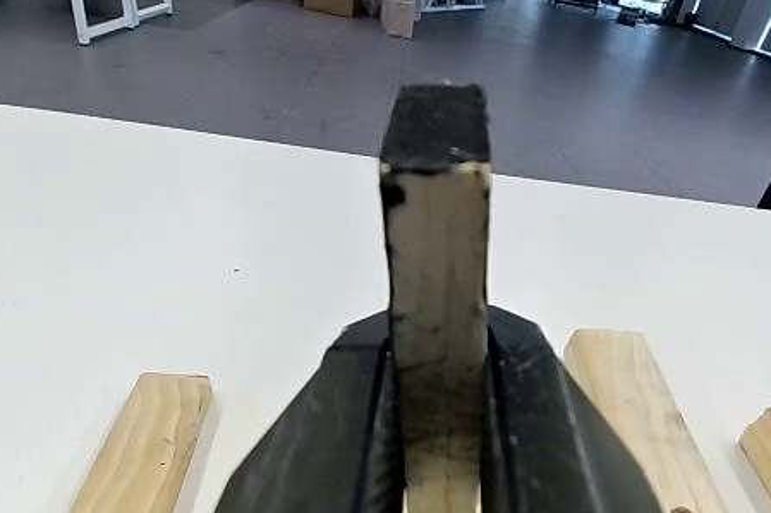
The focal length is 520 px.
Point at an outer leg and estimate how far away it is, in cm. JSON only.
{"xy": [433, 184], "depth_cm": 5.8}
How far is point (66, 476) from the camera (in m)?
0.144
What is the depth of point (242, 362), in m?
0.186
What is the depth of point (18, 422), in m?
0.154
